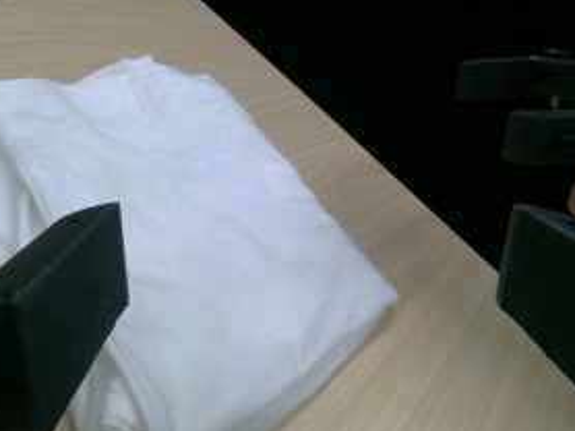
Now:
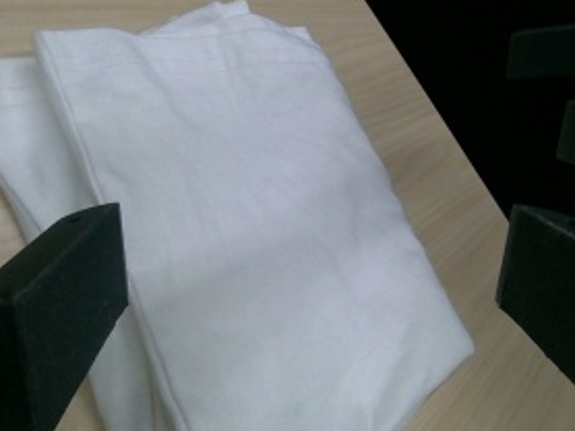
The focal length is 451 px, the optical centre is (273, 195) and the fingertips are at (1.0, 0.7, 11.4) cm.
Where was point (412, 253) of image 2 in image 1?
[326, 226]
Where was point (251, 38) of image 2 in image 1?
[157, 78]
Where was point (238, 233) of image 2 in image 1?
[161, 217]
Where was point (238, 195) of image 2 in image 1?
[157, 189]
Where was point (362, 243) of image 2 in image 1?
[277, 220]
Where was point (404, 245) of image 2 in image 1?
[318, 221]
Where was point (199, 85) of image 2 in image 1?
[116, 115]
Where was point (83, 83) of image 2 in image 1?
[15, 113]
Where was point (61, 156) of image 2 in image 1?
[0, 168]
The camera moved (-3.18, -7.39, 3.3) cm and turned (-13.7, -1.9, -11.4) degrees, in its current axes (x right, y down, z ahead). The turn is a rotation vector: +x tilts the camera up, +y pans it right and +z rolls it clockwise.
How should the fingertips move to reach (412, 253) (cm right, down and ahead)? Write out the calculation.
Same point in image 1: (326, 226)
Lens distortion: small
Without the rotation = (326, 226) rotated by (13.7, 1.9, 11.4) degrees = (345, 130)
Parallax in y = 130 − 253 = -123 px
Pixels from centre = 130 − 195 = -65 px
Depth = (focal length × move down − pixels from centre × move ahead) ÷ parallax = (451 × (-7.39) − (-65) × 3.3) ÷ (-123) = (-3332.89 − (-214.5)) ÷ (-123) = -3118.39 ÷ (-123) = 25.4 cm
Right of the camera = (x − centre x) × depth ÷ focal length = (412 − 273) × 25.4 ÷ 451 = 7.8 cm
Down from the camera = (y − centre y) × depth ÷ focal length = (253 − 195) × 25.4 ÷ 451 = 3.3 cm
Offset = (right, down, depth) − fingertips = (7.8, 3.3, 25.4) − (1.0, 0.7, 11.4) = (6.8, 2.6, 14.0) cm
Would the fingertips close on that exact spot? no
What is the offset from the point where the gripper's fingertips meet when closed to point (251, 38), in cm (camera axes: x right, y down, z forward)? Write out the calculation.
Same point in image 1: (157, 78)
Lens distortion: small
Without the rotation = (157, 78) rotated by (13.7, 1.9, 11.4) degrees = (201, -67)
Parallax in y = -67 − 38 = -105 px
Pixels from centre = -67 − 195 = -262 px
Depth = (focal length × move down − pixels from centre × move ahead) ÷ parallax = (451 × (-7.39) − (-262) × 3.3) ÷ (-105) = (-3332.89 − (-864.6)) ÷ (-105) = -2468.29 ÷ (-105) = 23.5 cm
Right of the camera = (x − centre x) × depth ÷ focal length = (251 − 273) × 23.5 ÷ 451 = -1.1 cm
Down from the camera = (y − centre y) × depth ÷ focal length = (38 − 195) × 23.5 ÷ 451 = -8.2 cm
Offset = (right, down, depth) − fingertips = (-1.1, -8.2, 23.5) − (1.0, 0.7, 11.4) = (-2.1, -8.9, 12.1) cm
Would the fingertips close on that exact spot? no
